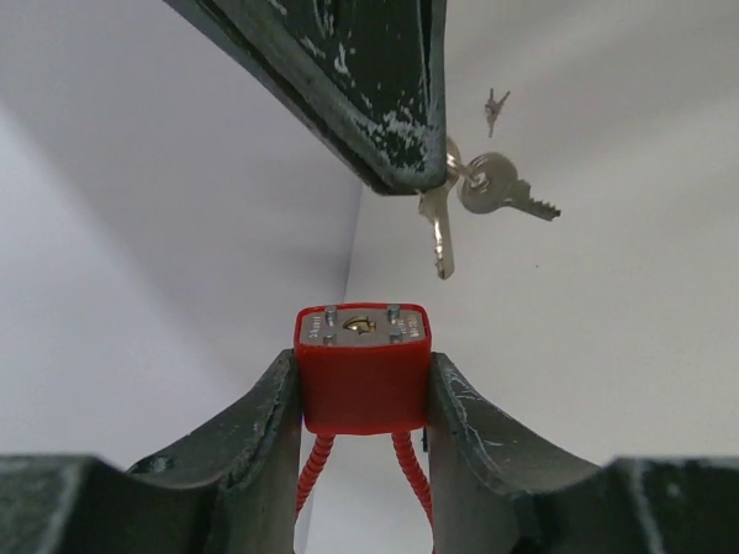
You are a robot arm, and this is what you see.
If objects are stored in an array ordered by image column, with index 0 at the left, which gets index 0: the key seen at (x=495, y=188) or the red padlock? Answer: the red padlock
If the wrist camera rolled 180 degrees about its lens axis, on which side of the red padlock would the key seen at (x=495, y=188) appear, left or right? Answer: left
